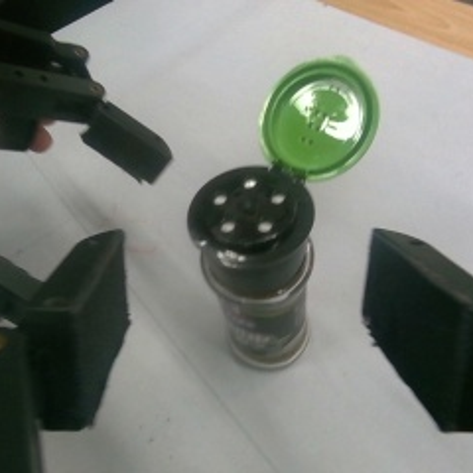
the on-screen vertical direction for getting the jar to the open lid is up
With the camera unmoved, the horizontal direction the open lid must move in to be centred is left.
